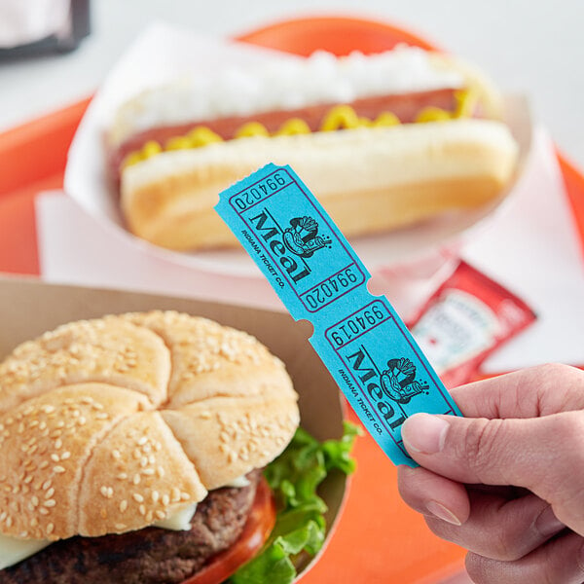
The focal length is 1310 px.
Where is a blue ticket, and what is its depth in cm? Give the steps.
Position in the image: (335, 305)
Endpoints: (250, 176), (414, 465)
Size in pixels = sqrt((414 - 250)^2 + (465 - 176)^2) = 332 px
Real size: about 7.8 cm
Distance from the camera = focal length * real size / size in pixels = 1310 * 7.8 / 332 = 30.8 cm
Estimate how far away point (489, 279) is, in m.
0.49
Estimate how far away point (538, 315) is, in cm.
48.3
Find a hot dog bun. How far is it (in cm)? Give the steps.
Position in the image: (318, 137)
Endpoints: (111, 161), (505, 126)
Size in pixels = sqrt((505 - 111)^2 + (161 - 126)^2) = 396 px
Real size: about 15.9 cm
Distance from the camera = focal length * real size / size in pixels = 1310 * 15.9 / 396 = 52.6 cm
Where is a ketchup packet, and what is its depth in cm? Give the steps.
Position in the image: (467, 323)
Endpoints: (429, 361), (503, 287)
Size in pixels = sqrt((503 - 429)^2 + (361 - 287)^2) = 105 px
Real size: about 3.8 cm
Distance from the camera = focal length * real size / size in pixels = 1310 * 3.8 / 105 = 47.4 cm
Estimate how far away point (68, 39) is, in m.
0.63
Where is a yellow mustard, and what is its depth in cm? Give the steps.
Position in the image: (303, 127)
Endpoints: (122, 163), (475, 104)
Size in pixels = sqrt((475 - 122)^2 + (163 - 104)^2) = 358 px
Real size: about 14.5 cm
Distance from the camera = focal length * real size / size in pixels = 1310 * 14.5 / 358 = 53.1 cm
